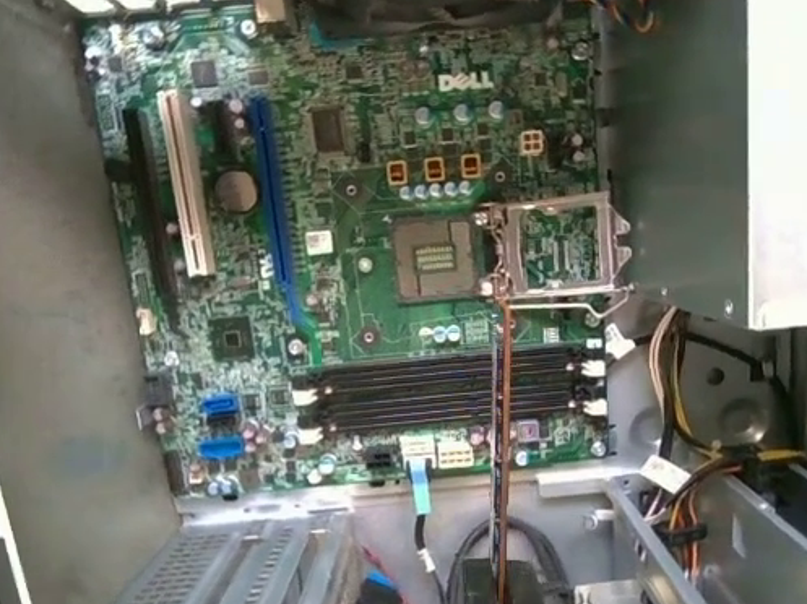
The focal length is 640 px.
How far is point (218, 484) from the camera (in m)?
0.35
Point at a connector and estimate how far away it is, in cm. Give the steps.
Location: (176, 111)
Edges: (171, 89), (204, 275)
Size in pixels = √((204 − 171)² + (275 − 89)²) = 189 px
Physical size ≈ 8.7 cm
Depth = focal length × physical size ÷ size in pixels = 640 × 8.7 ÷ 189 = 29.5 cm
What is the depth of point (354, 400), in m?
0.34
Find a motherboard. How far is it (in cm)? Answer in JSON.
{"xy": [306, 179], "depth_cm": 32.2}
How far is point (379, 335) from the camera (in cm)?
34.0
